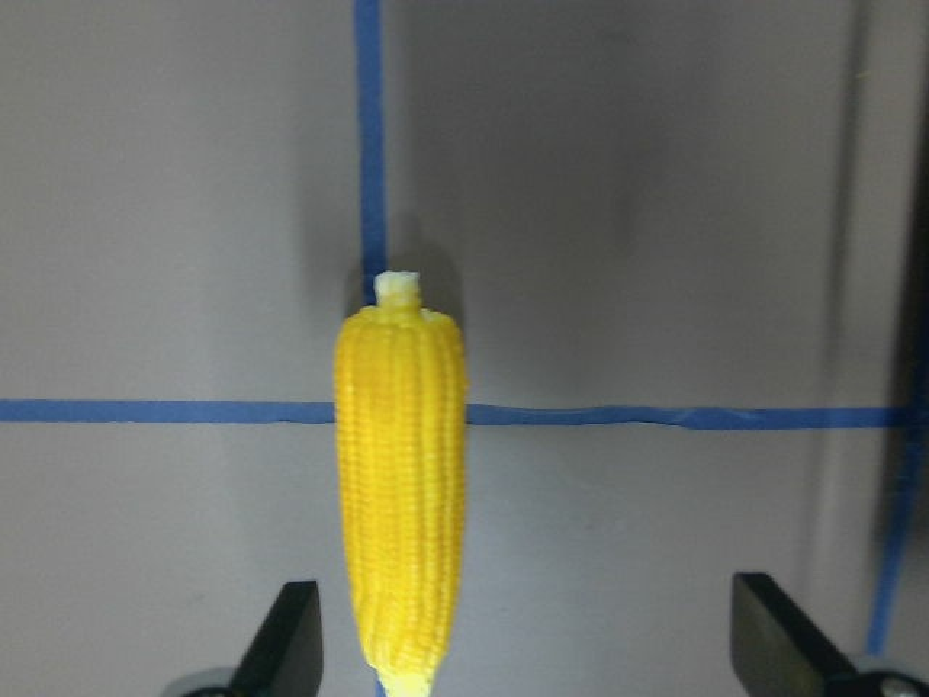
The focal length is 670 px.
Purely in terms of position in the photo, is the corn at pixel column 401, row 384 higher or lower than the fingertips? The corn at pixel column 401, row 384 is higher in the photo.
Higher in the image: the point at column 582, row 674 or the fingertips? In the image, the fingertips appear higher than the point at column 582, row 674.
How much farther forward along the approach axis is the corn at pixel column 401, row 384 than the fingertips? Estimated 8 centimeters.
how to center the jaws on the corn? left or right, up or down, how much Slide 4 centimeters to the left and 4 centimeters up.
